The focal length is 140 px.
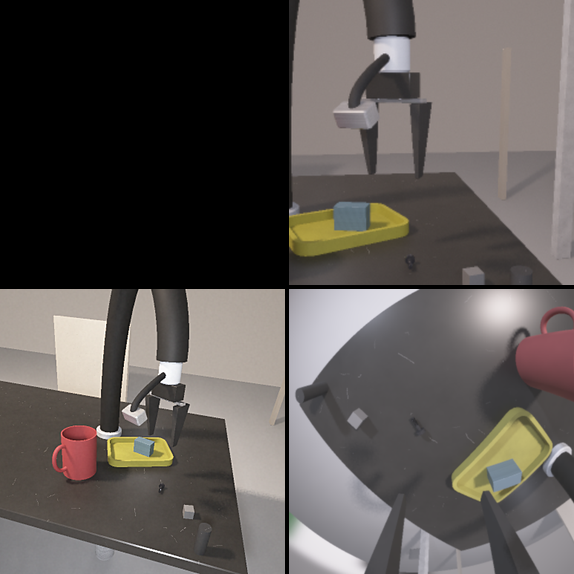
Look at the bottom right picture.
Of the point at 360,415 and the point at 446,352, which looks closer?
the point at 446,352

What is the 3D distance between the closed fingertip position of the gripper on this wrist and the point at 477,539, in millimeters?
494

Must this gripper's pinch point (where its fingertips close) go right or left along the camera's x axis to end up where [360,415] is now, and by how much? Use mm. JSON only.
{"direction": "left", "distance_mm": 123}

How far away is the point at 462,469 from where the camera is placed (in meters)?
0.244

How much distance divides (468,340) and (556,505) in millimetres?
644

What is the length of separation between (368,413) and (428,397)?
0.333 feet

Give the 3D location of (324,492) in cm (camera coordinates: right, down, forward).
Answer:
(-130.3, 74.8, 128.9)

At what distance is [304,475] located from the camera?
118.6 cm

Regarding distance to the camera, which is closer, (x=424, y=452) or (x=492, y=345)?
(x=492, y=345)

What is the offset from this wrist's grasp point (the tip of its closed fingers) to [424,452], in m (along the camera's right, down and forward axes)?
(-0.024, -0.023, 0.127)

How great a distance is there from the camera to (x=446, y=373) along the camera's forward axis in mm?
192

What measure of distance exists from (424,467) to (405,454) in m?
0.044

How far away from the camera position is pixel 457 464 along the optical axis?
0.258 meters

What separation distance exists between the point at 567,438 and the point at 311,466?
187.4cm

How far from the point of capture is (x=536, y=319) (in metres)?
0.140

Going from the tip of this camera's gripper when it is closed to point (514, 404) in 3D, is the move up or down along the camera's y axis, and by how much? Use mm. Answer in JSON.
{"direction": "up", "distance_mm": 105}

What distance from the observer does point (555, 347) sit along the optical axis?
0.092 metres

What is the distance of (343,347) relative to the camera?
0.170 m

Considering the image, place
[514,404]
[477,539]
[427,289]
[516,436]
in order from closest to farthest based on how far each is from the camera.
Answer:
1. [427,289]
2. [514,404]
3. [516,436]
4. [477,539]

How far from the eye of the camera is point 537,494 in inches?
12.37

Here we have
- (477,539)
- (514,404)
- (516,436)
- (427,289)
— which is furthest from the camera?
(477,539)

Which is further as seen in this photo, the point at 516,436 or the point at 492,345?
the point at 516,436

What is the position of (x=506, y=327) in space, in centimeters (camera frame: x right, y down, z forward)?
(11.4, -15.6, 15.6)

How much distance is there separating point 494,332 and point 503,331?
0.056 feet

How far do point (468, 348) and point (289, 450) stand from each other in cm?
190.8

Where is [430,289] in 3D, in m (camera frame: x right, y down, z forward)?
(0.000, -0.205, 0.134)

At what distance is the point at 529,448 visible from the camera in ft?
0.790
